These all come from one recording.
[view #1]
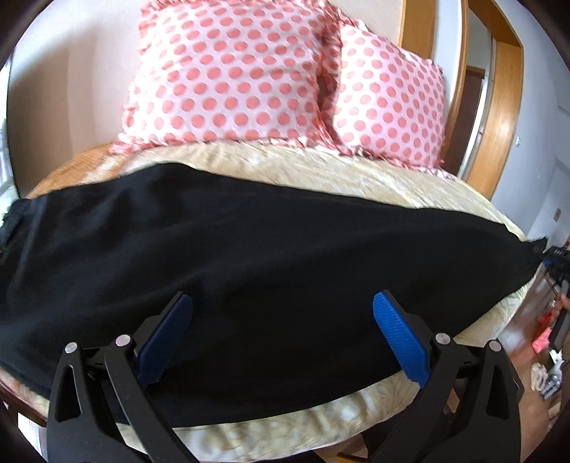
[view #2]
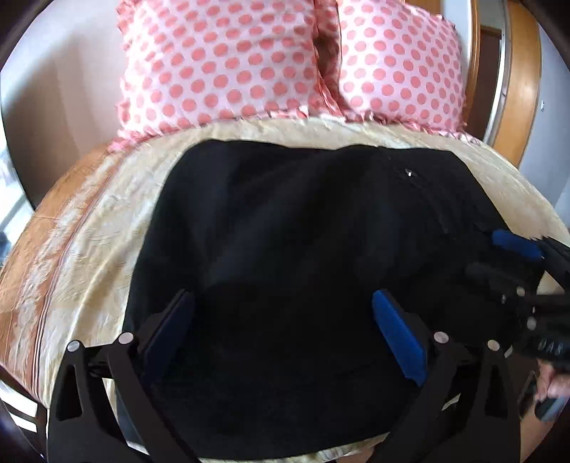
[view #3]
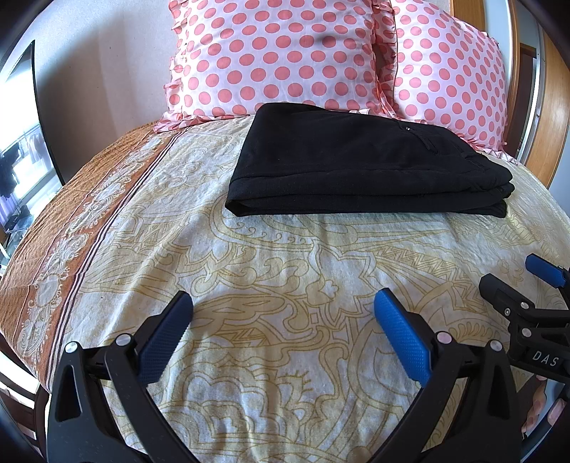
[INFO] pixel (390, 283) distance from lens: 11.8 cm
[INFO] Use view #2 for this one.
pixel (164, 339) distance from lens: 7.2 cm
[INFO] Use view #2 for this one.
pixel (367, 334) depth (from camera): 9.8 cm
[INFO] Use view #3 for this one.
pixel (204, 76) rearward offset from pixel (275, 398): 24.0 cm
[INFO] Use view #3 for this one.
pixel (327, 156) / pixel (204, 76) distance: 32.2 cm
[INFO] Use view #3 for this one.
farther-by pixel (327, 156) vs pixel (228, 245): 4.9 cm
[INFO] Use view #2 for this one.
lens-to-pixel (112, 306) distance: 11.3 cm
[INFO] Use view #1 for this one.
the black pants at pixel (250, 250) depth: 16.5 cm
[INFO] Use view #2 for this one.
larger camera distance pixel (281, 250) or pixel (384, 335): Pixel (281, 250)
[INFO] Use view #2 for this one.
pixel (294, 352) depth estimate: 9.3 cm
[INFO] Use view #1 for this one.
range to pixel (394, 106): 41.9 cm
